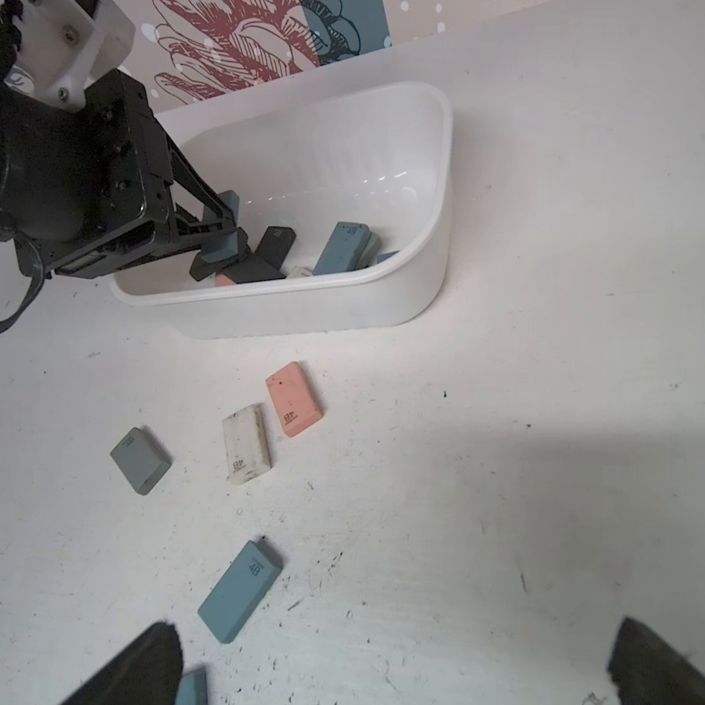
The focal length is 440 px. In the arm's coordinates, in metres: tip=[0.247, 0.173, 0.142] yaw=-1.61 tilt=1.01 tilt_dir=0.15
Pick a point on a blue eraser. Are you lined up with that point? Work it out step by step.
Blue eraser: at (230, 603)
Where the gripper would land if lowered straight down: (476, 656)
Error right in the image: about -0.132 m
Error up in the image: about 0.023 m
Image right, in the arm's axes = (cos(yaw), sin(yaw)) = (cos(-1.61), sin(-1.61)) = (-0.039, -0.999)
Image up, in the arm's axes = (-sin(yaw), cos(yaw)) = (0.999, -0.039)
Move = error right * image right + error up * image up = -0.132 * (-0.039, -0.999) + 0.023 * (0.999, -0.039) = (0.028, 0.131) m
Goal = tip + move = (0.247, 0.173) + (0.028, 0.131) = (0.275, 0.304) m
Distance to move = sqrt(0.028^2 + 0.131^2) = 0.134 m
Lined up (within 0.02 m)? 0.134 >= 0.02, so no
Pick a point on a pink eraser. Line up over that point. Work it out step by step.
Pink eraser: at (296, 405)
Where the gripper would land if lowered straight down: (476, 656)
Error right in the image: about -0.104 m
Error up in the image: about 0.132 m
Image right, in the arm's axes = (cos(yaw), sin(yaw)) = (cos(-1.61), sin(-1.61)) = (-0.039, -0.999)
Image up, in the arm's axes = (-sin(yaw), cos(yaw)) = (0.999, -0.039)
Move = error right * image right + error up * image up = -0.104 * (-0.039, -0.999) + 0.132 * (0.999, -0.039) = (0.136, 0.099) m
Goal = tip + move = (0.247, 0.173) + (0.136, 0.099) = (0.383, 0.272) m
Distance to move = sqrt(0.136^2 + 0.099^2) = 0.168 m
Lined up to begin with (within 0.02 m)? 0.168 >= 0.02, so no
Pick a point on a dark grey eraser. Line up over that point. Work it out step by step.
Dark grey eraser: at (137, 455)
Where the gripper would land if lowered straight down: (476, 656)
Error right in the image: about -0.225 m
Error up in the image: about 0.113 m
Image right, in the arm's axes = (cos(yaw), sin(yaw)) = (cos(-1.61), sin(-1.61)) = (-0.039, -0.999)
Image up, in the arm's axes = (-sin(yaw), cos(yaw)) = (0.999, -0.039)
Move = error right * image right + error up * image up = -0.225 * (-0.039, -0.999) + 0.113 * (0.999, -0.039) = (0.122, 0.220) m
Goal = tip + move = (0.247, 0.173) + (0.122, 0.220) = (0.369, 0.393) m
Distance to move = sqrt(0.122^2 + 0.220^2) = 0.252 m
Lined up to begin with (within 0.02 m)? 0.252 >= 0.02, so no
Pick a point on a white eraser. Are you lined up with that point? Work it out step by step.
White eraser: at (243, 424)
Where the gripper would land if lowered straight down: (476, 656)
Error right in the image: about -0.142 m
Error up in the image: about 0.125 m
Image right, in the arm's axes = (cos(yaw), sin(yaw)) = (cos(-1.61), sin(-1.61)) = (-0.039, -0.999)
Image up, in the arm's axes = (-sin(yaw), cos(yaw)) = (0.999, -0.039)
Move = error right * image right + error up * image up = -0.142 * (-0.039, -0.999) + 0.125 * (0.999, -0.039) = (0.130, 0.137) m
Goal = tip + move = (0.247, 0.173) + (0.130, 0.137) = (0.377, 0.310) m
Distance to move = sqrt(0.130^2 + 0.137^2) = 0.189 m
Lined up (within 0.02 m)? 0.189 >= 0.02, so no
